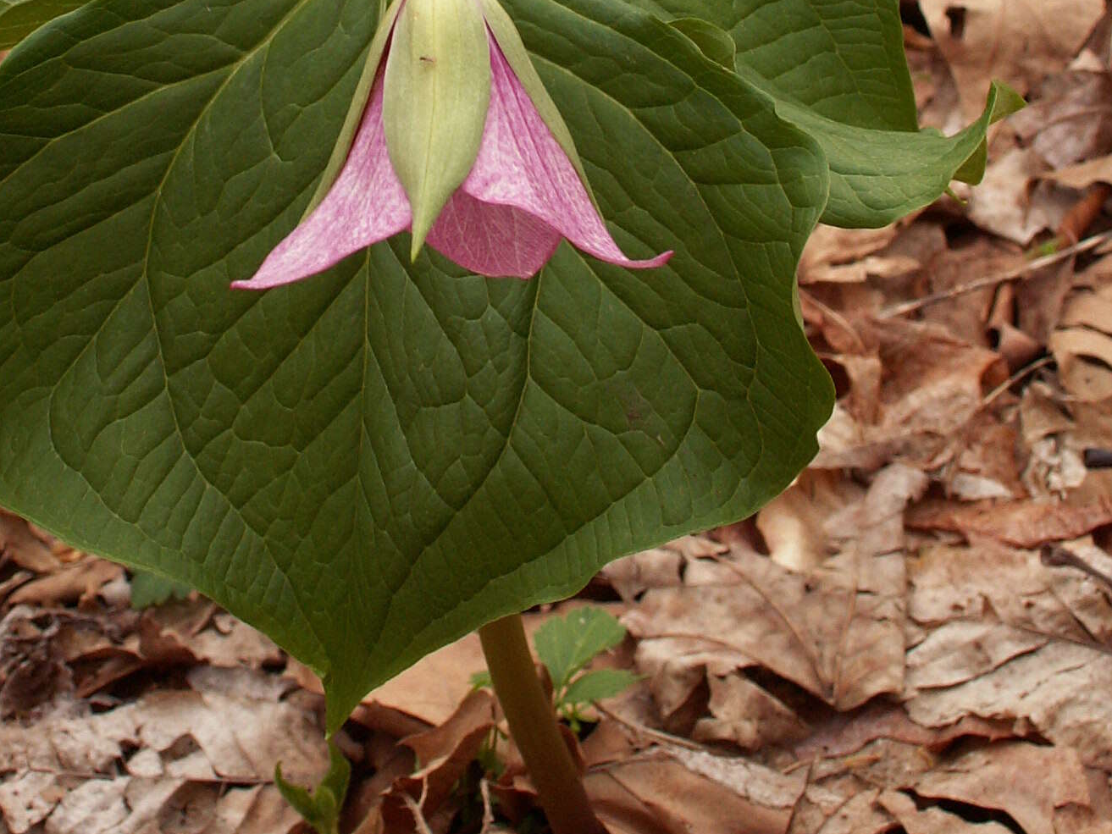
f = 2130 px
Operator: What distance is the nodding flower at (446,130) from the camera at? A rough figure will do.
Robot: 11in.
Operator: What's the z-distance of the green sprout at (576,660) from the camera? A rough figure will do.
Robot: 16in.
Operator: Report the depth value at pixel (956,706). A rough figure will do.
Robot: 16in.
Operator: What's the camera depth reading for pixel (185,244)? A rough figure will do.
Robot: 12in.
